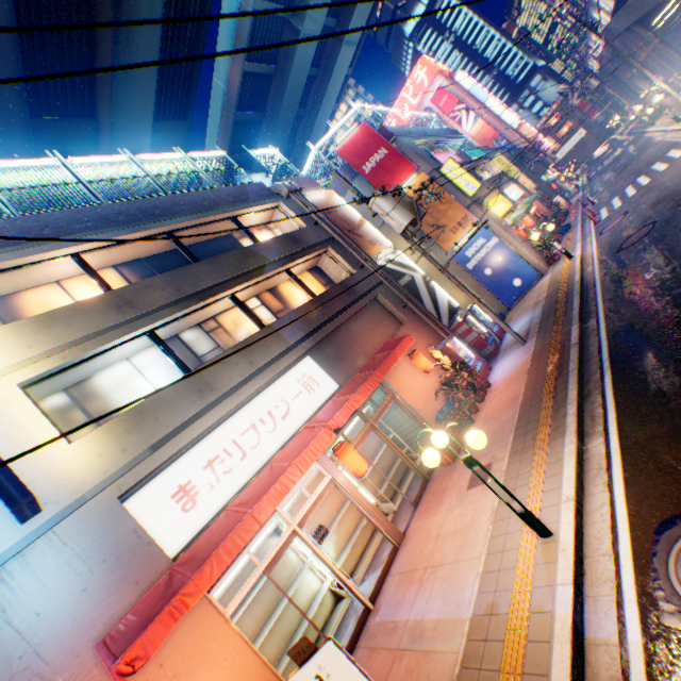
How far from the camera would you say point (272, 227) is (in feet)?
50.9

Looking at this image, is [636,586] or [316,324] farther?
[316,324]

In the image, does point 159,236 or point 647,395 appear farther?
point 159,236

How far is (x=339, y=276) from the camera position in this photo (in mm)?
15234

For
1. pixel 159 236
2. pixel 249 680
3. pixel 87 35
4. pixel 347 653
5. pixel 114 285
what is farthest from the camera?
pixel 87 35

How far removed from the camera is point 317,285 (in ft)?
47.8

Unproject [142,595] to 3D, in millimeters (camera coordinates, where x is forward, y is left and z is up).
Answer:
(5738, 3344, -4295)

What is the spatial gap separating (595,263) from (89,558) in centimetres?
1834

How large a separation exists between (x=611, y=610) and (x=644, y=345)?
562 cm

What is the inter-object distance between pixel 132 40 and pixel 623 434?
2641cm

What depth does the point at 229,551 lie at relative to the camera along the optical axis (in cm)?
586

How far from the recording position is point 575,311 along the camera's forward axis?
11242 mm

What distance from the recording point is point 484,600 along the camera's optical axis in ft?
17.0

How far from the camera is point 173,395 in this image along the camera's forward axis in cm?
794

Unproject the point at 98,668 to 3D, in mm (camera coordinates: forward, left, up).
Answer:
(5062, 3599, -4881)

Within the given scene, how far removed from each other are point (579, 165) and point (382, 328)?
83.6 m

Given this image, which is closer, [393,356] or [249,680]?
[249,680]

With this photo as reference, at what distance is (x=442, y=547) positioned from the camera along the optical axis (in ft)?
23.3

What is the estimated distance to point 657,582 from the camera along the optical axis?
380 cm

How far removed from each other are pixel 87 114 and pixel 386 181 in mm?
18189

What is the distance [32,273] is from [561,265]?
21.2 meters

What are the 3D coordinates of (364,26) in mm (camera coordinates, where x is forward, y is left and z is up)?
(28203, -1983, 26044)

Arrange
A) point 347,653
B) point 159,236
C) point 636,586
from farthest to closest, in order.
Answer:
point 159,236 → point 347,653 → point 636,586
